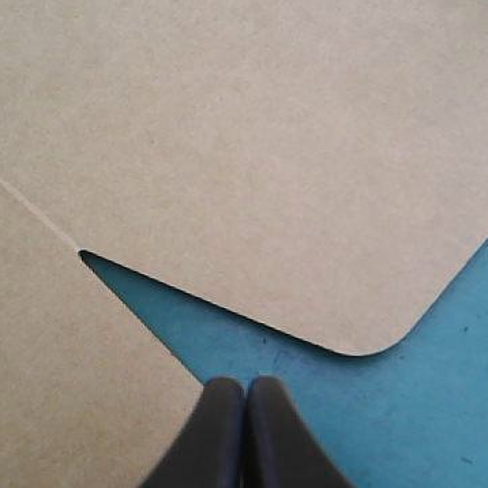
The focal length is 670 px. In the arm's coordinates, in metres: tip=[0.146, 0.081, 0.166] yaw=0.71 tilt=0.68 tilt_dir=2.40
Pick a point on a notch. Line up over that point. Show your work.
Notch: at (94, 255)
Spot straight below the gripper: (263, 443)
Offset right in the picture ≈ -0.056 m
Offset up in the picture ≈ 0.059 m
Picture right, in the arm's axes = (cos(yaw), sin(yaw)) = (cos(0.71), sin(0.71)) = (0.758, 0.652)
Picture up, in the arm's axes = (-sin(yaw), cos(yaw)) = (-0.652, 0.758)
Move = offset right × picture right + offset up × picture up = -0.056 × (0.758, 0.652) + 0.059 × (-0.652, 0.758) = (-0.081, 0.008) m
New position = tip + move = (0.146, 0.081) + (-0.081, 0.008) = (0.065, 0.089) m
Length of the move = √((-0.081)² + 0.008²) = 0.081 m
Lined up already (within 0.02 m)? 0.081 ≥ 0.02, so no
